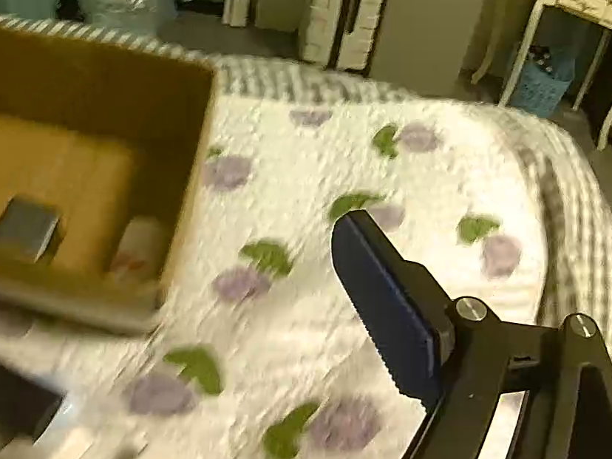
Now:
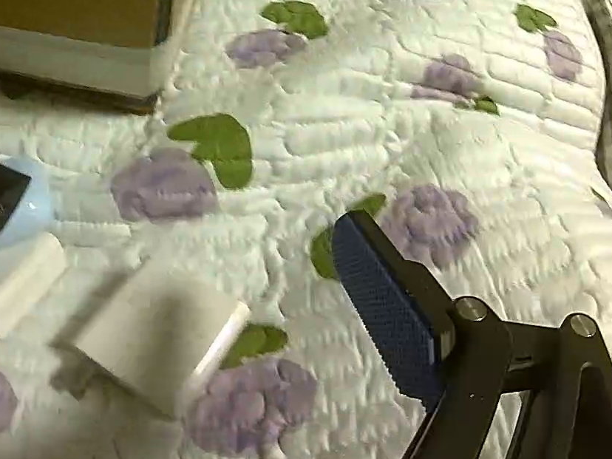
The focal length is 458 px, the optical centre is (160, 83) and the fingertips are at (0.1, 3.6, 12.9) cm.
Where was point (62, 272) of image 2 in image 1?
[88, 448]
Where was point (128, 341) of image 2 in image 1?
out of view
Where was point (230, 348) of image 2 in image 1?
out of view
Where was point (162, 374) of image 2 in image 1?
out of view
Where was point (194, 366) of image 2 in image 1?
out of view
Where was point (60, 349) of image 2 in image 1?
out of view
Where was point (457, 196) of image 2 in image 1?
[370, 404]
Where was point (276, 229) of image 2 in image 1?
[241, 423]
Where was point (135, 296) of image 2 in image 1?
out of view
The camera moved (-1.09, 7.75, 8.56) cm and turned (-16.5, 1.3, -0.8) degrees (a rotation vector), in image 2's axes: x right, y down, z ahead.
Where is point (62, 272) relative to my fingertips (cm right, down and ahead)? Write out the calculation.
Same point in image 1: (88, 448)
Lens distortion: too large to triangulate
Estimated depth ≈ 18.6 cm
Right of the camera ≈ -4.3 cm
Down from the camera ≈ 8.3 cm
Offset = (right, down, depth) - fingertips = (-4.3, 8.3, 18.6) - (0.1, 3.6, 12.9) = (-4.4, 4.7, 5.7) cm
Between the fingers? no
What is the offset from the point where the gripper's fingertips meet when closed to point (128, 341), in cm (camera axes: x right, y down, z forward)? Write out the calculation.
Same point in image 1: out of view, so can't triangulate
Estimated depth ≈ 14.8 cm
Right of the camera ≈ -1.2 cm
Down from the camera ≈ 9.5 cm
Offset = (right, down, depth) - fingertips = (-1.2, 9.5, 14.8) - (0.1, 3.6, 12.9) = (-1.3, 5.9, 1.9) cm
Between the fingers? no
